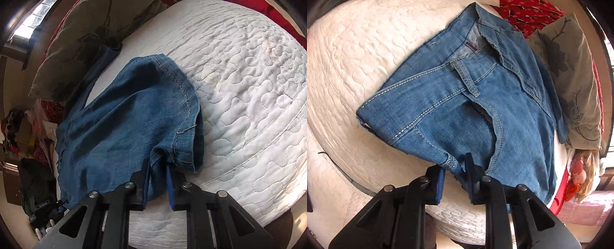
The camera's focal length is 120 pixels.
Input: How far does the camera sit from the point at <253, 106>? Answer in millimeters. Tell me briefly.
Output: 91 mm from the camera.
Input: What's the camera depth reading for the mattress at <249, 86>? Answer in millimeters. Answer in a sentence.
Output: I'd estimate 94 mm.
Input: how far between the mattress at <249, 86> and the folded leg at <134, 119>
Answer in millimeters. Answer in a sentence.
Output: It's about 156 mm.
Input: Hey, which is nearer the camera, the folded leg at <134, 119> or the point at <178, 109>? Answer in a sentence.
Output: The point at <178, 109> is nearer the lens.
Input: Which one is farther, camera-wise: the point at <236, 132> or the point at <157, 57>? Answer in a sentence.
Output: The point at <157, 57> is the farther one.
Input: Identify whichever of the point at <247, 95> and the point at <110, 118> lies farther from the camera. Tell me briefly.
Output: Farther: the point at <110, 118>
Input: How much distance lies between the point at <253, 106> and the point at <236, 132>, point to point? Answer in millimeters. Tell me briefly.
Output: Around 35 mm.
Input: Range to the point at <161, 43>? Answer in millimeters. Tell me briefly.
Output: Depth: 186 mm.
